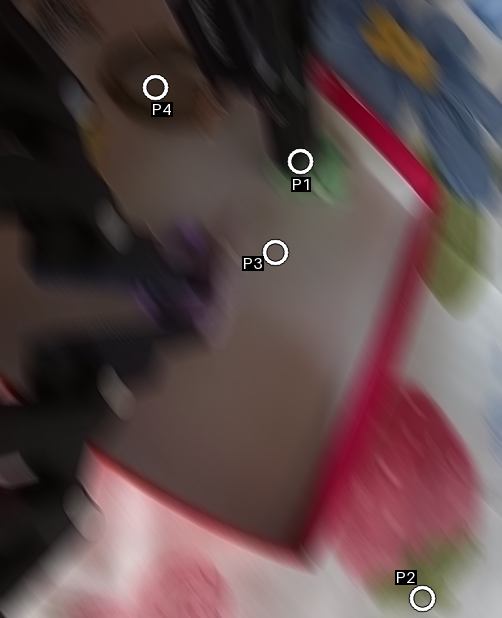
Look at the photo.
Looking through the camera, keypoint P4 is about 16.5cm away.
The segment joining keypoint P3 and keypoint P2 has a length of 18.7cm.
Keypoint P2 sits 14.8cm from the camera.
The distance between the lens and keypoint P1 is 16.9cm.
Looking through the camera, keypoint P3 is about 17.4cm away.
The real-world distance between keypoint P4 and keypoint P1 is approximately 7.9cm.
